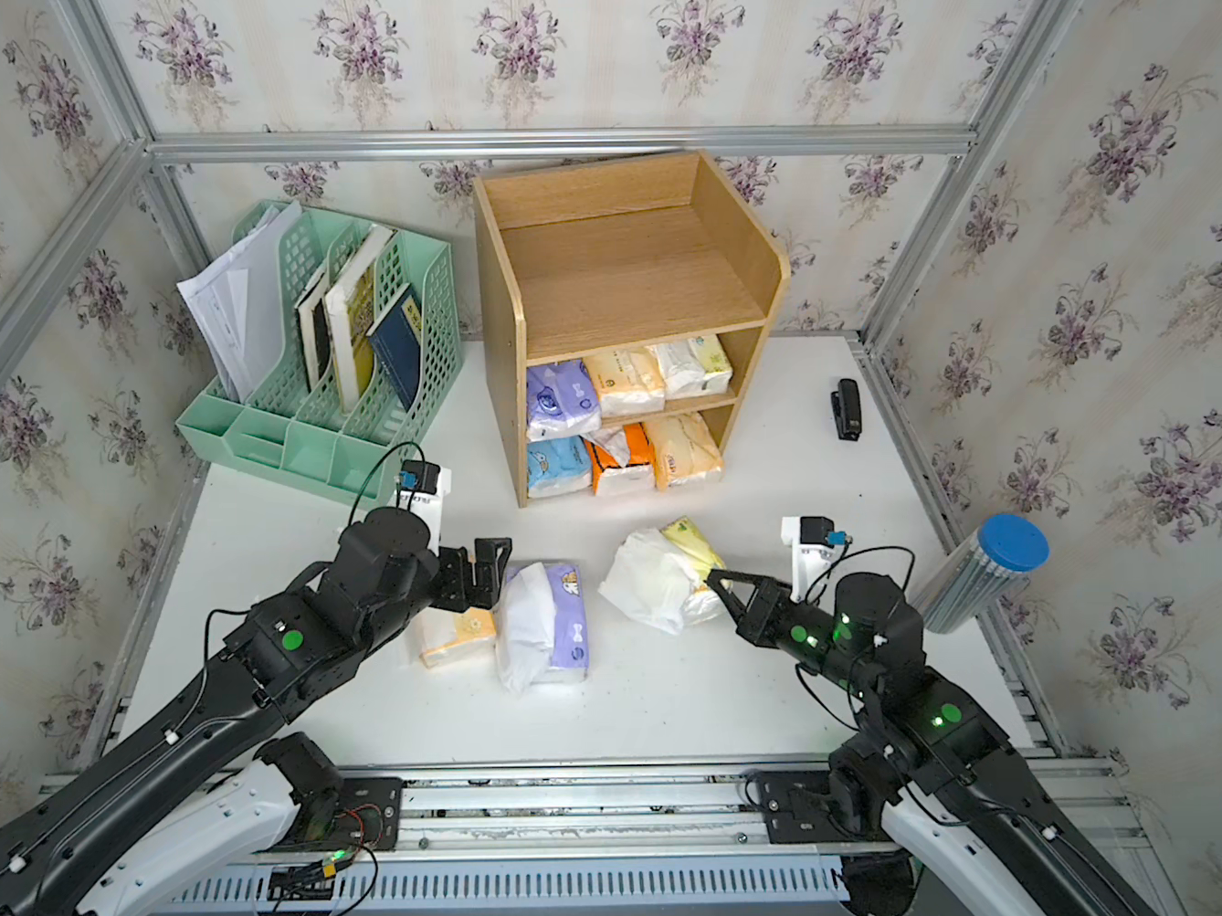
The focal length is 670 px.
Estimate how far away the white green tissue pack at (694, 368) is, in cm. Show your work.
True size ~ 9.9 cm
Edge pixels: (659, 375), (730, 361)
Size in the image = sqrt((730 - 659)**2 + (375 - 361)**2) = 72 px
Depth = focal length * true size / size in the image = 670 * 9.9 / 72 = 92.1 cm
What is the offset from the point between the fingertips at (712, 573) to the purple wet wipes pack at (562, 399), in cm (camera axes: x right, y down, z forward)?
-17.2, -20.3, 7.7
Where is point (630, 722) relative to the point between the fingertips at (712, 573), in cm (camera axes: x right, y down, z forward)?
-8.9, 19.5, 4.5
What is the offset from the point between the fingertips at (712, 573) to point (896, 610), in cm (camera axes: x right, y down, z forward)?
10.6, -2.0, -19.9
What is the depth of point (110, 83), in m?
0.87
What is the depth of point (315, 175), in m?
1.03
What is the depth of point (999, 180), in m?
0.95
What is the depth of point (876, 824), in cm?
65.5
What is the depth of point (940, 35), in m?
0.88
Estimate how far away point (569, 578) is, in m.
0.87
